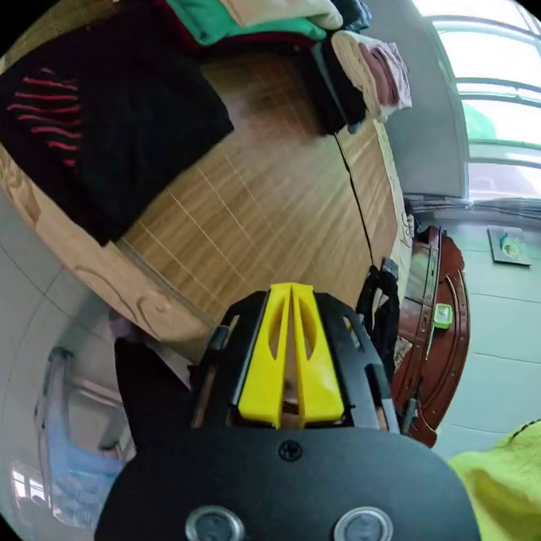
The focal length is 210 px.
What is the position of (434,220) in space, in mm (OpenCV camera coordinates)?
(1926, -652, 1930)

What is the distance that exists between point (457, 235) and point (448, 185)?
0.558 metres

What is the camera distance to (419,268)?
1.463m

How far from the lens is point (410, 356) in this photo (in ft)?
3.494

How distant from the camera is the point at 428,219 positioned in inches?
76.94

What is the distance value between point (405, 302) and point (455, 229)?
132.3 cm

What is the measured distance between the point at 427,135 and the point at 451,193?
27.58 inches

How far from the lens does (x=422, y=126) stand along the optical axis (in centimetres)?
134.2

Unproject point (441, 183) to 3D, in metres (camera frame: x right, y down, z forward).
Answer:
(1.803, -0.997, 1.628)

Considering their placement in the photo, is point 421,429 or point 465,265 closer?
point 421,429

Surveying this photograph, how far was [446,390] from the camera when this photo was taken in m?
0.867

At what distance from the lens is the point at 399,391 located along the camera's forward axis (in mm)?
966

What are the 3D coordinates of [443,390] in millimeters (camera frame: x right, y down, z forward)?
(1123, 764, 880)

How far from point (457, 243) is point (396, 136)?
50.00 inches

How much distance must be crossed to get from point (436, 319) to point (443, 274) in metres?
0.518

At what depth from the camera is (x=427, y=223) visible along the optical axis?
1.952m

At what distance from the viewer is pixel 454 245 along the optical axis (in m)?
1.534

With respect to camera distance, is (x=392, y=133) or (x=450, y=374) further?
(x=392, y=133)

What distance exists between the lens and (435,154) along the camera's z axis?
1.460m

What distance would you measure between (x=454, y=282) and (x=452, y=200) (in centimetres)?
102.0

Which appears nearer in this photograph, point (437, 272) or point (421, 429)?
point (421, 429)
